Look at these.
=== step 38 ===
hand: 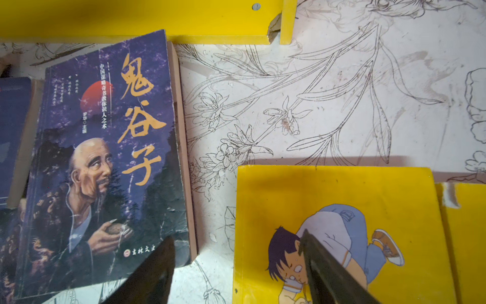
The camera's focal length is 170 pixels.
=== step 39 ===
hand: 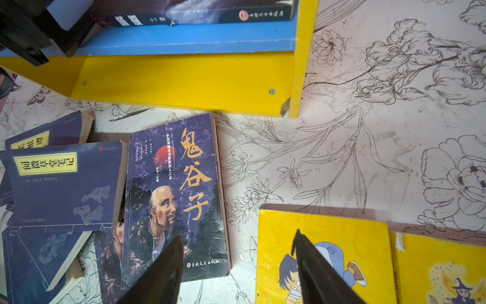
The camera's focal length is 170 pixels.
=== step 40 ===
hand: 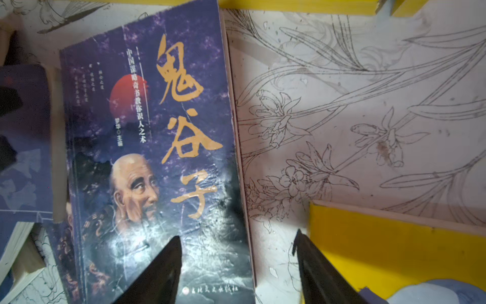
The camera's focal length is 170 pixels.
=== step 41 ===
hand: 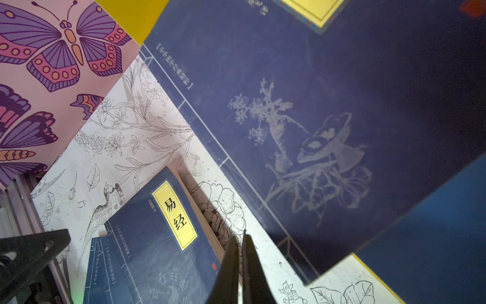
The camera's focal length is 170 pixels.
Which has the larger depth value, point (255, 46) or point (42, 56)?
Point (42, 56)

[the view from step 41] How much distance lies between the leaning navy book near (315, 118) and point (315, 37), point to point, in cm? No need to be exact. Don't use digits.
Four centimetres

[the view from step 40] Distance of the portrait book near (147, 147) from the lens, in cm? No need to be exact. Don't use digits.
Thirteen centimetres

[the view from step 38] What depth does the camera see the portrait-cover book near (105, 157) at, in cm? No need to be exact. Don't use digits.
Sixteen centimetres

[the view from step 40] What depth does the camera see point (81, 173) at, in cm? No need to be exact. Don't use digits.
Fourteen centimetres

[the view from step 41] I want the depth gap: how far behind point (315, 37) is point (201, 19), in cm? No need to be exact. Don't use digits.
Three centimetres

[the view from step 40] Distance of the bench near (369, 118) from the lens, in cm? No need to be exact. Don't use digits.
Twelve centimetres

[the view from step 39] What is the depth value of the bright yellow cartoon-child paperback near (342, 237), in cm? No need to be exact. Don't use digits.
Twenty centimetres

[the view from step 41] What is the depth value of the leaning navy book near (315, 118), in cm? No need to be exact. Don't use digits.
Eight centimetres

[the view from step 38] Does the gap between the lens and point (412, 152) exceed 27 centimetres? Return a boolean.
False

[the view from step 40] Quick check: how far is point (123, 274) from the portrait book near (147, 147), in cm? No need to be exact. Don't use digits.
Ten centimetres

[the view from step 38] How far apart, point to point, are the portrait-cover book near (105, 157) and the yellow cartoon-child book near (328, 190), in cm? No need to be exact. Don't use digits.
Twenty centimetres

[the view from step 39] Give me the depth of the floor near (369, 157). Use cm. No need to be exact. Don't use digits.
Twenty-three centimetres

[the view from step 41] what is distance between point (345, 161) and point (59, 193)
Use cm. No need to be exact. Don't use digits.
Fifty-one centimetres

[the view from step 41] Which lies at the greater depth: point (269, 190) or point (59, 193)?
Point (59, 193)

